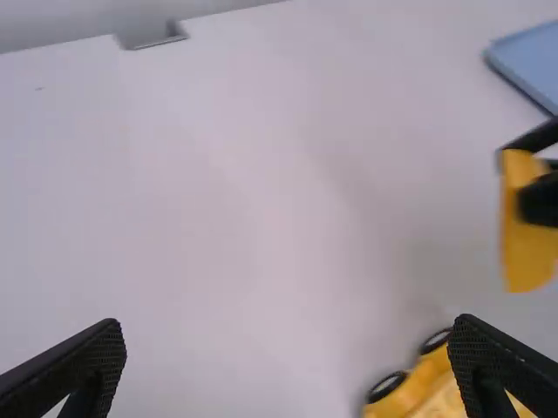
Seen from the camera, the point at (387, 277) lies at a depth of two hundred forty-eight millimetres.
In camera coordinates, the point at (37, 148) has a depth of two hundred forty-four millimetres.
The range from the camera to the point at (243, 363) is two hundred millimetres.
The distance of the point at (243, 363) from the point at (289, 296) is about fifty millimetres.
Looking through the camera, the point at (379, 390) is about one hundred ninety-seven millimetres away.
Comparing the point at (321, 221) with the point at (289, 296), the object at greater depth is the point at (321, 221).
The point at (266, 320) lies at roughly two hundred fifteen millimetres from the camera.
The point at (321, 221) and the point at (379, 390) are one hundred nineteen millimetres apart.
